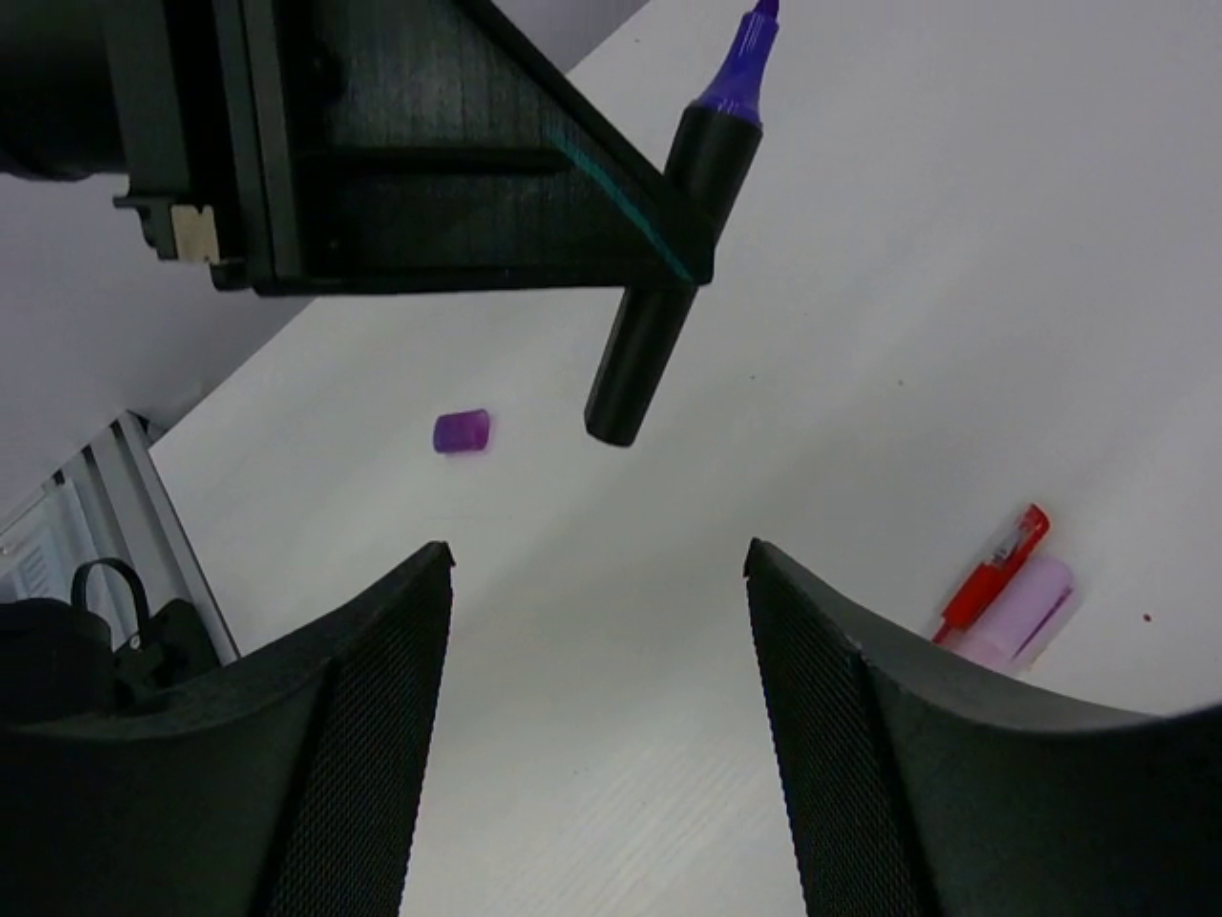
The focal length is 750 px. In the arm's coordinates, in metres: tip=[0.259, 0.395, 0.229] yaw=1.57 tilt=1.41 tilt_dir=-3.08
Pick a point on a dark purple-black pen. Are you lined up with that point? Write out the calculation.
Dark purple-black pen: pixel (718, 134)
Where the gripper would land if it went straight down: (767, 747)
Error right in the picture ≈ 0.038 m, ignoring height (the point only appears left of the landing spot because of the viewpoint)
Error up in the picture ≈ 0.072 m
Picture right, in the arm's axes = (cos(yaw), sin(yaw)) = (cos(1.57), sin(1.57)) = (0.001, 1.000)
Picture up, in the arm's axes = (-sin(yaw), cos(yaw)) = (-1.000, 0.001)
Move = error right · picture right + error up · picture up = 0.038 · (0.001, 1.000) + 0.072 · (-1.000, 0.001) = (-0.072, 0.038) m
New position = tip + move = (0.259, 0.395) + (-0.072, 0.038) = (0.187, 0.433) m
Length of the move = √((-0.072)² + 0.038²) = 0.081 m
Lined up (within 0.02 m)? 0.081 ≥ 0.02, so no
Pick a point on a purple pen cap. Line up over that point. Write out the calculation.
Purple pen cap: pixel (732, 94)
Where the gripper would land if it went straight down: (767, 747)
Error right in the picture ≈ 0.042 m, ignoring height (the point only appears left of the landing spot because of the viewpoint)
Error up in the picture ≈ 0.078 m
Picture right, in the arm's axes = (cos(yaw), sin(yaw)) = (cos(1.57), sin(1.57)) = (0.001, 1.000)
Picture up, in the arm's axes = (-sin(yaw), cos(yaw)) = (-1.000, 0.001)
Move = error right · picture right + error up · picture up = 0.042 · (0.001, 1.000) + 0.078 · (-1.000, 0.001) = (-0.078, 0.042) m
New position = tip + move = (0.259, 0.395) + (-0.078, 0.042) = (0.181, 0.437) m
Length of the move = √((-0.078)² + 0.042²) = 0.089 m
Already lined up (within 0.02 m)? 0.089 ≥ 0.02, so no
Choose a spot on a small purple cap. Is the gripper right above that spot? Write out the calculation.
Small purple cap: pixel (464, 430)
Where the gripper would land if it went straight down: (767, 747)
Error right in the picture ≈ -0.156 m
Error up in the picture ≈ 0.188 m
Picture right, in the arm's axes = (cos(yaw), sin(yaw)) = (cos(1.57), sin(1.57)) = (0.001, 1.000)
Picture up, in the arm's axes = (-sin(yaw), cos(yaw)) = (-1.000, 0.001)
Move = error right · picture right + error up · picture up = -0.156 · (0.001, 1.000) + 0.188 · (-1.000, 0.001) = (-0.188, -0.156) m
New position = tip + move = (0.259, 0.395) + (-0.188, -0.156) = (0.071, 0.239) m
Length of the move = √((-0.188)² + (-0.156)²) = 0.244 m
Lined up (within 0.02 m)? 0.244 ≥ 0.02, so no
